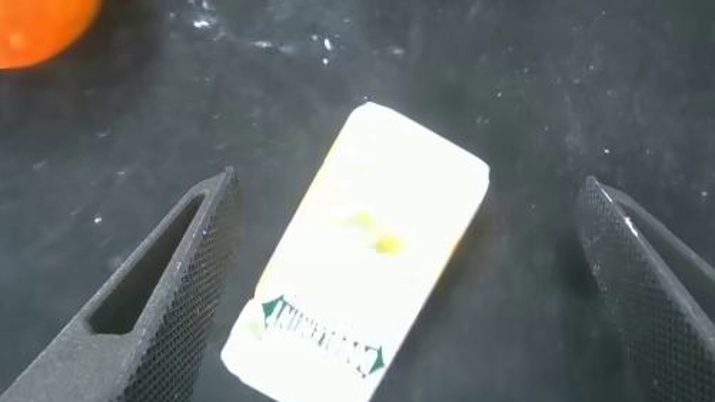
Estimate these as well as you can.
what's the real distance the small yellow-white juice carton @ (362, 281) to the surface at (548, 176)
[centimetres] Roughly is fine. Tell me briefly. Best guess: 8 centimeters.
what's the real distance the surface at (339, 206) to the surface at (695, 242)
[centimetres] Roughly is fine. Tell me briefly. Best guess: 12 centimeters.
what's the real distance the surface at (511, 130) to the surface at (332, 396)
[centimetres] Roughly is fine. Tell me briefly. Best guess: 10 centimeters.
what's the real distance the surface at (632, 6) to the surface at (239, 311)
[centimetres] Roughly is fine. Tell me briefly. Best guess: 17 centimeters.
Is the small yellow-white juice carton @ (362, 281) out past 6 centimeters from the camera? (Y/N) Y
